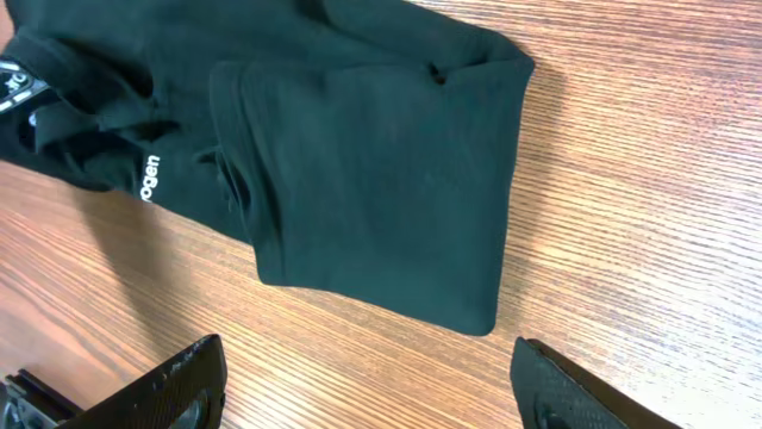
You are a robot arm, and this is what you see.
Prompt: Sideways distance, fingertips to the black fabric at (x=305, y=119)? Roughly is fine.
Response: Left by 4 cm

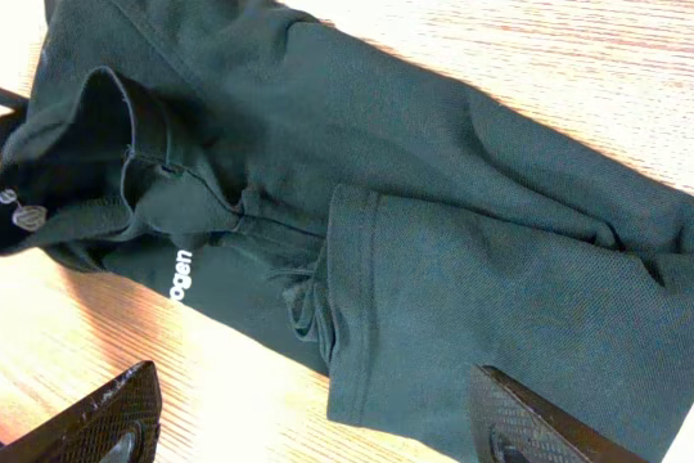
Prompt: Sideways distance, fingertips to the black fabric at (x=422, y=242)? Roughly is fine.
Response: Right by 4 cm

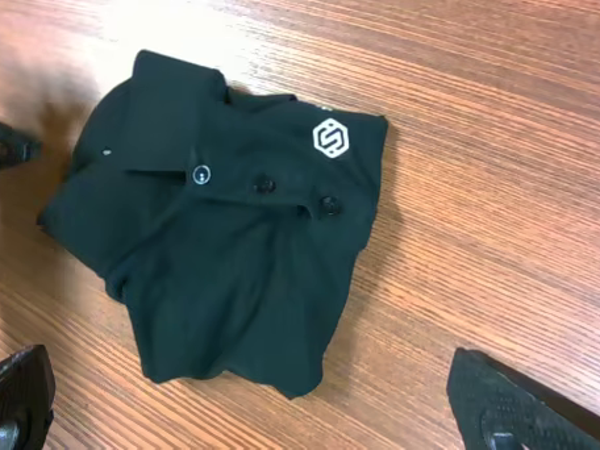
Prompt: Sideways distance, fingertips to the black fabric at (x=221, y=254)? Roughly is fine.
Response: Left by 3 cm

